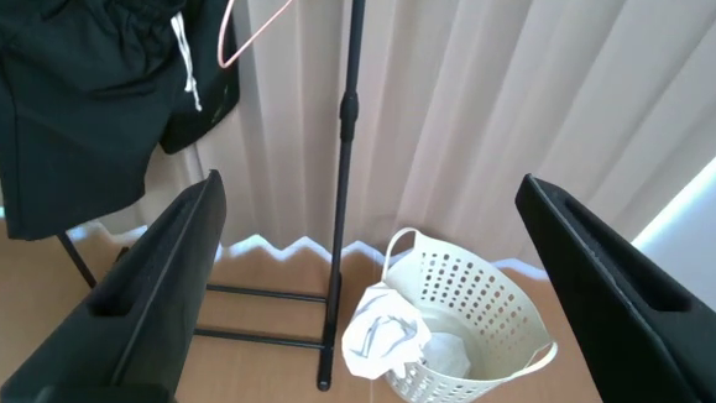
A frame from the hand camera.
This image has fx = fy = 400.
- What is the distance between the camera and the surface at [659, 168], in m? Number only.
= 1.147
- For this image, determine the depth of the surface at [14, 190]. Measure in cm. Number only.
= 57.0
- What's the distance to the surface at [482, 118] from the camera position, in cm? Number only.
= 104.9
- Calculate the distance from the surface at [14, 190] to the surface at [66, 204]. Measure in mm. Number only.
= 79
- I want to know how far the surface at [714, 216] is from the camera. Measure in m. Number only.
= 1.091
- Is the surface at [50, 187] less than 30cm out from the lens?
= no
